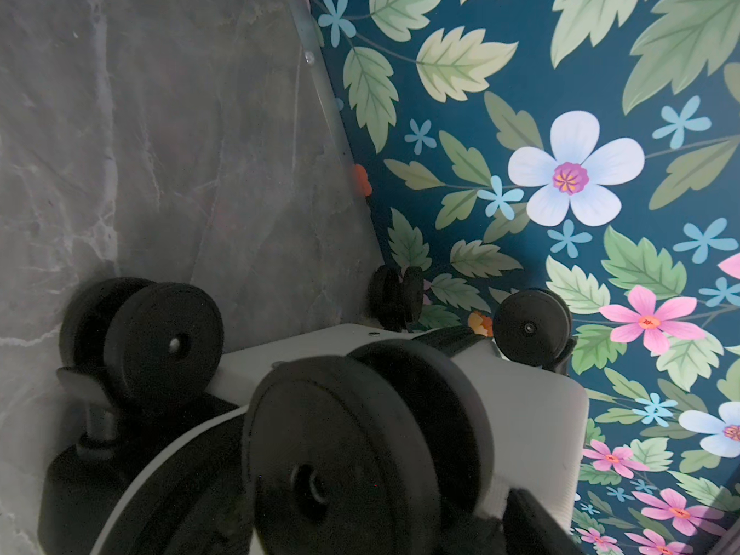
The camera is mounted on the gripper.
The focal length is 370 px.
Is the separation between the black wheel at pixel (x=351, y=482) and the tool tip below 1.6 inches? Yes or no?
Yes.

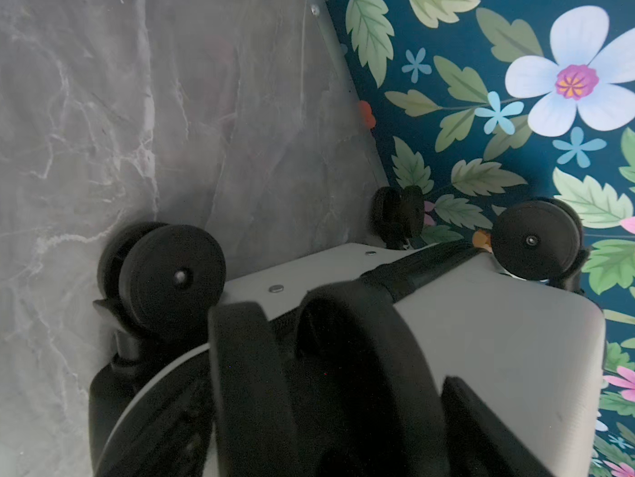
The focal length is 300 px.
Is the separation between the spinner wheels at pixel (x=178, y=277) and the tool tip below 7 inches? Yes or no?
Yes.

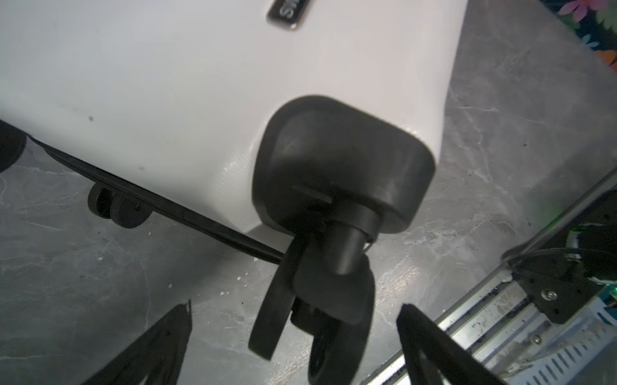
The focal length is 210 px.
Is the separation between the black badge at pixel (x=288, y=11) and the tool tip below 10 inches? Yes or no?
Yes.

